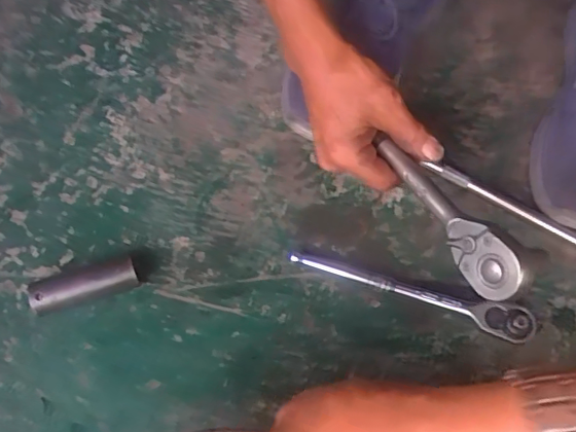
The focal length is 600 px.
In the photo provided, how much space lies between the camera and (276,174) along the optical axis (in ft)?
1.763

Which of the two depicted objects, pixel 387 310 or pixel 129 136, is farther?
pixel 129 136

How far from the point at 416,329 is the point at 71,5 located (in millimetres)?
472

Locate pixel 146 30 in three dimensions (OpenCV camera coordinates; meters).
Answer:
(-0.141, -0.185, 0.603)

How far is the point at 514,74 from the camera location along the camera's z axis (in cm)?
58.1

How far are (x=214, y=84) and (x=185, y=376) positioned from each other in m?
0.272

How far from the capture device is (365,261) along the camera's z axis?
50.1 centimetres

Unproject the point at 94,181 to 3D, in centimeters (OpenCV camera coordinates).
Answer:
(-17.2, -3.1, 53.8)

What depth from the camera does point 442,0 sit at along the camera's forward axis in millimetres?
561

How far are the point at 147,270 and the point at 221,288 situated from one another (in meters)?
0.062

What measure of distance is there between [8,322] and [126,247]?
10.5 cm

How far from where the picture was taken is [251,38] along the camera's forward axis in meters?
0.598

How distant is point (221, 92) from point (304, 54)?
0.475ft

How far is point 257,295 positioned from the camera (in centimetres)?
49.0

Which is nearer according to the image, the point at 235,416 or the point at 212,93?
the point at 235,416

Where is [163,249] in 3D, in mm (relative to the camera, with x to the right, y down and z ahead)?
(-104, 28, 505)

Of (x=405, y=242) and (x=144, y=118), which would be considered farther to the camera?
(x=144, y=118)

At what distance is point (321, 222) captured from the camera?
0.515 meters

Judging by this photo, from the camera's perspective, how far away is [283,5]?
447 mm

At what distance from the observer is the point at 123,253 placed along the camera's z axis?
49.1cm

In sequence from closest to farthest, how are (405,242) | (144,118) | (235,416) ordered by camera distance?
(235,416) → (405,242) → (144,118)

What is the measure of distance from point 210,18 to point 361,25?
0.192 m

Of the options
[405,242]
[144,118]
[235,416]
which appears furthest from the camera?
[144,118]
